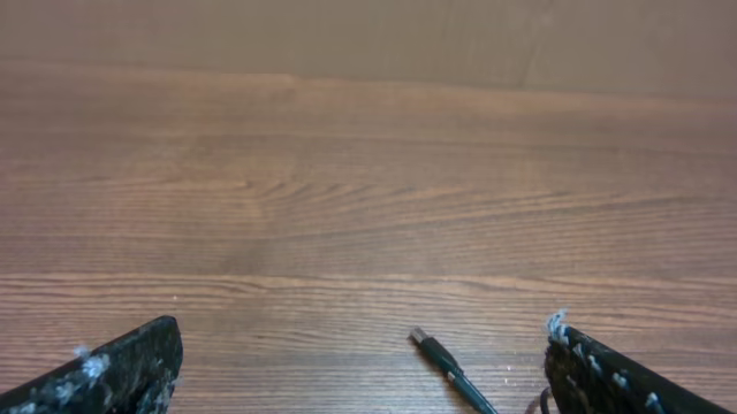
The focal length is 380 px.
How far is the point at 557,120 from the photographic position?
1.819ft

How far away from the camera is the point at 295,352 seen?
284 mm

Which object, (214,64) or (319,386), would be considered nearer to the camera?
(319,386)

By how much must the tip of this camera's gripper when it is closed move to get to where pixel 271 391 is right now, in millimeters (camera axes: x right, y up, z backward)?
(-69, -97, -168)

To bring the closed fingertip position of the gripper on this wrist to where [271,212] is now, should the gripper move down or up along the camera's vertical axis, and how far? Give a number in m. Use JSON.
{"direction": "up", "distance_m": 0.029}

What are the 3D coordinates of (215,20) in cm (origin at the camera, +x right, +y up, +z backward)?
(-21.9, 26.8, -53.0)

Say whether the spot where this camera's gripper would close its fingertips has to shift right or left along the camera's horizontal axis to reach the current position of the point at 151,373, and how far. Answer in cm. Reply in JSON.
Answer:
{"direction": "left", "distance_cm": 4.8}

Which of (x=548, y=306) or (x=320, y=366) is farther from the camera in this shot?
(x=548, y=306)

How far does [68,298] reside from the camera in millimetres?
300

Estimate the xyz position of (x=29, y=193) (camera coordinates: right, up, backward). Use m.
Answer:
(-0.343, 0.014, -0.373)

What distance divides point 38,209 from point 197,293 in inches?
7.77

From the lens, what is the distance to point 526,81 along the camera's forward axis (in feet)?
2.024

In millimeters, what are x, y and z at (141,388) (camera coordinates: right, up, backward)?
(-50, -39, -81)

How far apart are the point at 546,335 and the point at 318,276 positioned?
19.9cm

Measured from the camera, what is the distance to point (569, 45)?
0.578 metres

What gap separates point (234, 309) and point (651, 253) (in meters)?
0.411

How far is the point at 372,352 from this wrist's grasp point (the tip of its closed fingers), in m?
0.209

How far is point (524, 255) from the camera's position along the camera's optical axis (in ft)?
1.206

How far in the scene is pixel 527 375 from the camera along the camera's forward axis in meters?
0.286

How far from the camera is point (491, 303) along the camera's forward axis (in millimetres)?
328

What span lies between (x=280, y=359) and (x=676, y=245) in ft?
1.368

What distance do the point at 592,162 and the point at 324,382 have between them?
43.1 centimetres

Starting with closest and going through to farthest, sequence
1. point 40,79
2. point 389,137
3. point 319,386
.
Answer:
point 319,386
point 389,137
point 40,79

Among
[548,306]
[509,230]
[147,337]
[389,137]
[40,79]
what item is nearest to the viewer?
[147,337]

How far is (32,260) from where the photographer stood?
1.052ft

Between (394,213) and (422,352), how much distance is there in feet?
0.488

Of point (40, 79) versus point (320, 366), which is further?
point (40, 79)
